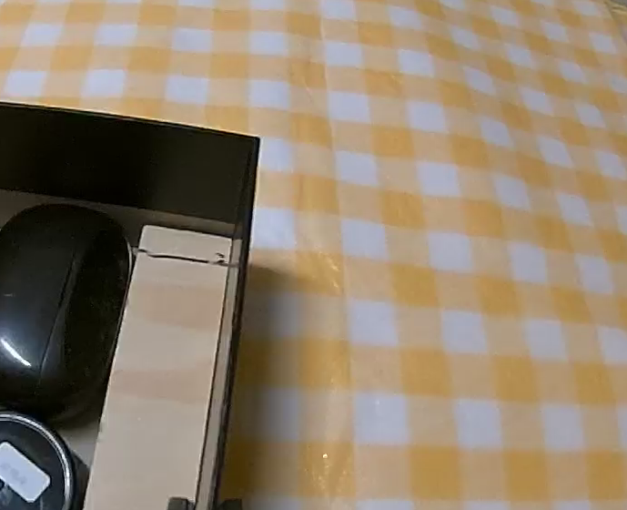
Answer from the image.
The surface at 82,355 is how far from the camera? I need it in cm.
roughly 20.2 cm
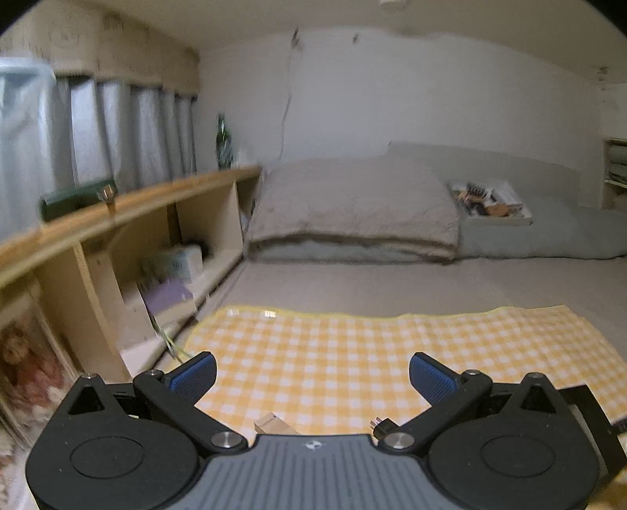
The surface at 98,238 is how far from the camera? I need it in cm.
roughly 43.5 cm
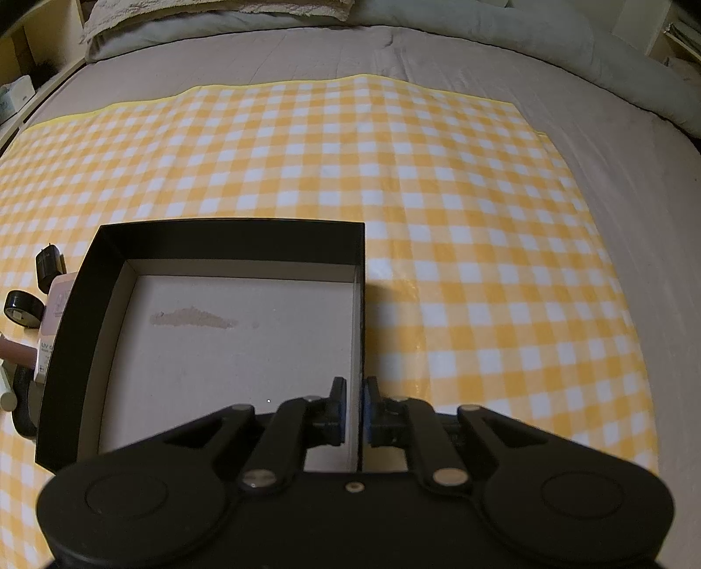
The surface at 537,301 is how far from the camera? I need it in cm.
roughly 25.7 cm
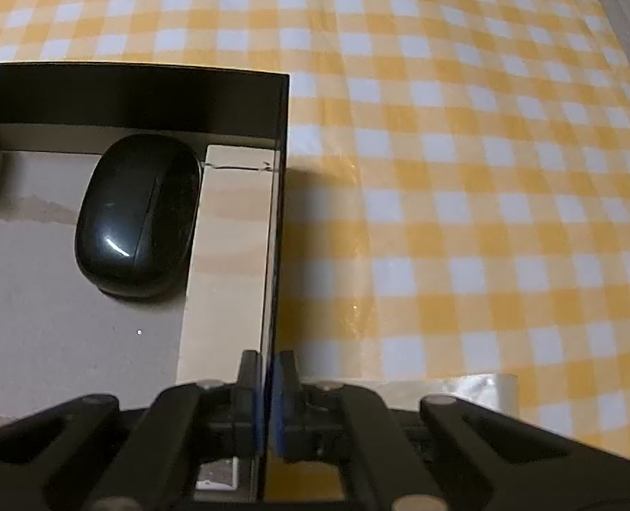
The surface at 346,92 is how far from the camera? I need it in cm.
roughly 29.3 cm
